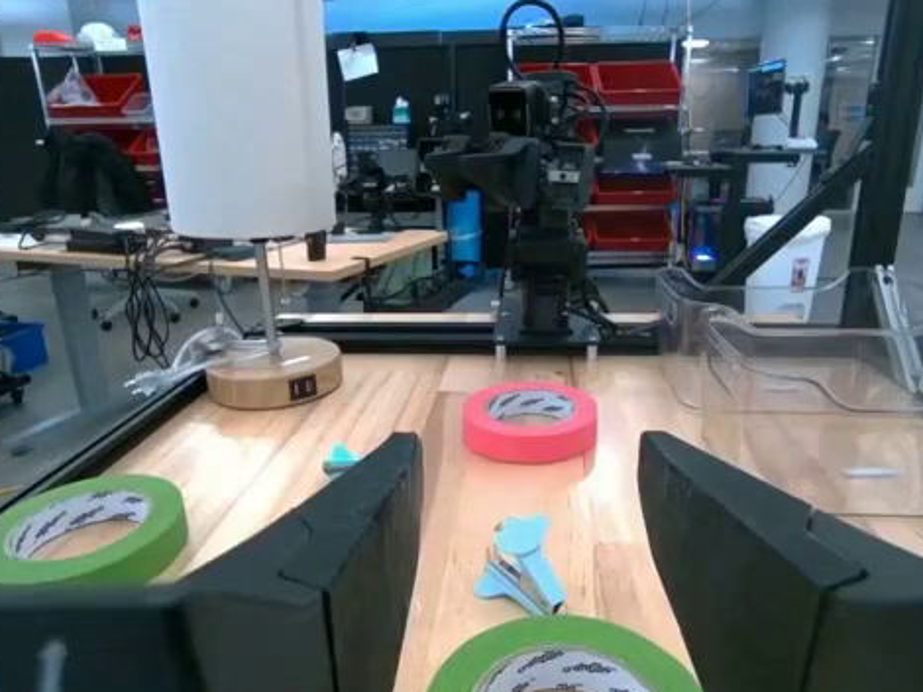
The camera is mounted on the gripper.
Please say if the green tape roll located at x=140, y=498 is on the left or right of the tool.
The green tape roll located at x=140, y=498? left.
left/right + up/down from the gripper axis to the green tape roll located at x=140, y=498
To center the green tape roll located at x=140, y=498 on the tool axis, the gripper moves 0.243 m to the left and 0.185 m down.
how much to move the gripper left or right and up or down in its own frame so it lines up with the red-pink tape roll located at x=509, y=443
Go 0.013 m to the right and 0.186 m down.
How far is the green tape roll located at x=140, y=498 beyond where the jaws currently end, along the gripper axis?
0.276 m more.
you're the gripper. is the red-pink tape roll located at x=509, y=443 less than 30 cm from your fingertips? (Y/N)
N
